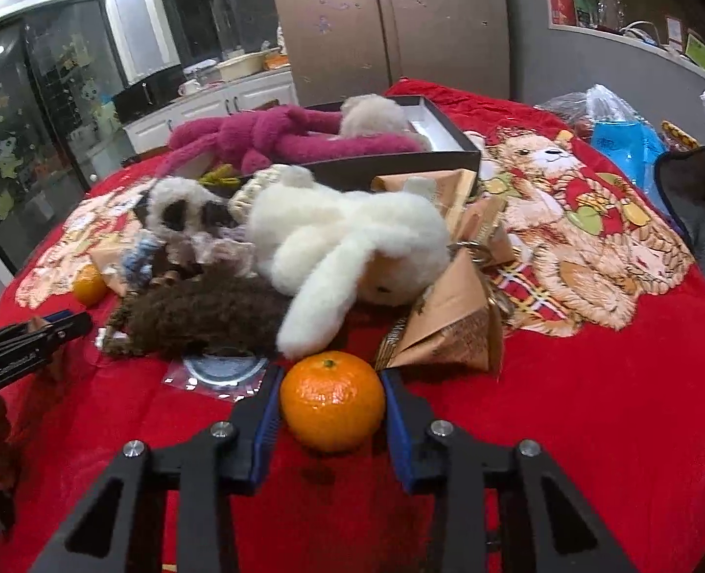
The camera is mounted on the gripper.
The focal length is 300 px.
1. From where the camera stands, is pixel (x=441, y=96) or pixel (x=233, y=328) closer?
The closer one is pixel (x=233, y=328).
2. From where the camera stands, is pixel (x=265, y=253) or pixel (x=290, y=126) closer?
The closer one is pixel (x=265, y=253).
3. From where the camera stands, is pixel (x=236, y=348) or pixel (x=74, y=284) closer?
The closer one is pixel (x=236, y=348).
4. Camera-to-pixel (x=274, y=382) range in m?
It's 0.104m away.
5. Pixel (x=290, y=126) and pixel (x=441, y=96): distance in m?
Around 0.293m, point to point.
